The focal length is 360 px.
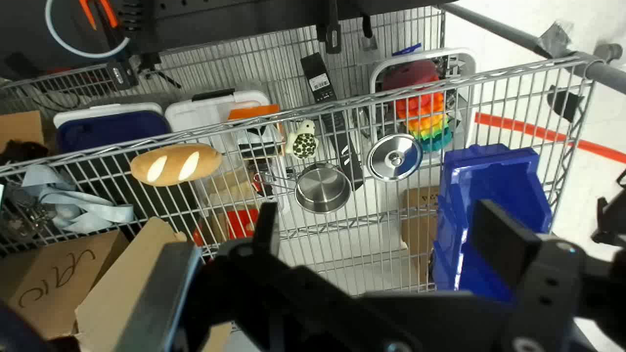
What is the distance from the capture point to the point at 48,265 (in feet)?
2.14

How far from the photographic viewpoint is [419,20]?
1.10 meters

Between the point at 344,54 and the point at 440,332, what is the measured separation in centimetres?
112.9

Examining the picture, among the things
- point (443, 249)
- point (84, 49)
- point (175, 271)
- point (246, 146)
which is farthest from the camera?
point (246, 146)

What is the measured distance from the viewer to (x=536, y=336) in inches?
2.85

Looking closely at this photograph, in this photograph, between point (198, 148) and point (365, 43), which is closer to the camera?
point (198, 148)

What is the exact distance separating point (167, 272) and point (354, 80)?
1143 mm

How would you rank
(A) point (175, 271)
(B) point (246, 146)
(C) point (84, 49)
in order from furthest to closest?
(B) point (246, 146), (C) point (84, 49), (A) point (175, 271)

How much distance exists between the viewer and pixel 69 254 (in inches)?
25.87

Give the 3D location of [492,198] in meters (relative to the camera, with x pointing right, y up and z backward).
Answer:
(0.313, -0.038, -0.630)

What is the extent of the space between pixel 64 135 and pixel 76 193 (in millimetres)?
480

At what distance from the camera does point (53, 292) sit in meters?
0.60

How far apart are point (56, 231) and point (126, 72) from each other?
0.39 m

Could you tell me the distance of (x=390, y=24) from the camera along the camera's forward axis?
1.09 metres

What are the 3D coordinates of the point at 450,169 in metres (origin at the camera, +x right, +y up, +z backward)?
(0.222, 0.012, -0.581)

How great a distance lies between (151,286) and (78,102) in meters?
1.30

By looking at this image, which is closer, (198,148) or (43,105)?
(198,148)

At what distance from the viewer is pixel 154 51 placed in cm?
45.8

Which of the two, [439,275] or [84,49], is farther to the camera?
[439,275]

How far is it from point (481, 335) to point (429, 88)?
0.54m

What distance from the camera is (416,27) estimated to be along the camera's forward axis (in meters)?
1.10

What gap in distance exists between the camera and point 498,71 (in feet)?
1.84

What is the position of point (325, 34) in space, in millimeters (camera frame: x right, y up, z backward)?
(16, 180, -451)
